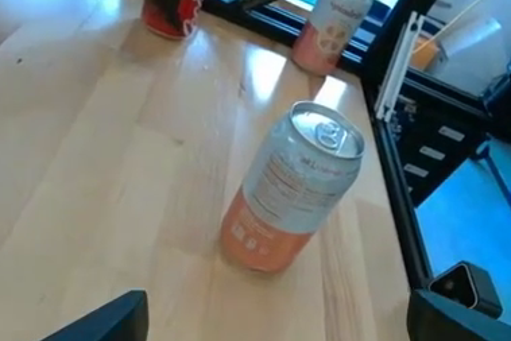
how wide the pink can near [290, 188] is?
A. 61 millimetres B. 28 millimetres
A
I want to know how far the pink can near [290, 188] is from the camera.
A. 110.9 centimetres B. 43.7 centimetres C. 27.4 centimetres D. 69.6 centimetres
C
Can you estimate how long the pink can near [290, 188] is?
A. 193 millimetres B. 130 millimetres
B
